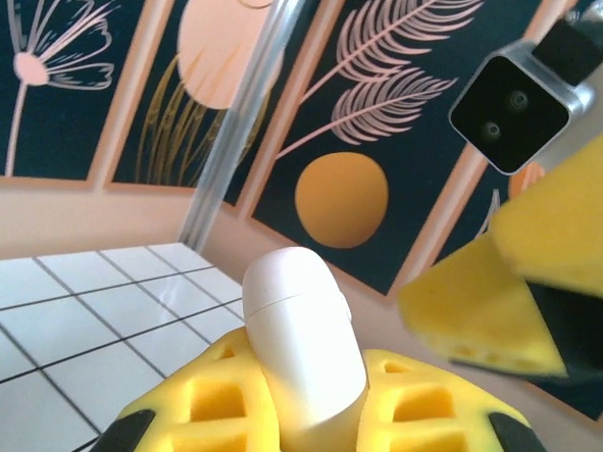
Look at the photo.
[INFO] camera-to-white charging case at (303, 356) distance: 0.070 m
[INFO] additional distance the spot at (261, 237) beyond the spot at (79, 302): 0.297 m
[INFO] the spot at (515, 343) observed depth: 0.139 m
[INFO] the spot at (200, 4) z distance from camera: 0.611 m
[INFO] the spot at (280, 214) or the spot at (42, 2) farther away: The spot at (280, 214)
[INFO] depth to the spot at (307, 203): 0.770 m
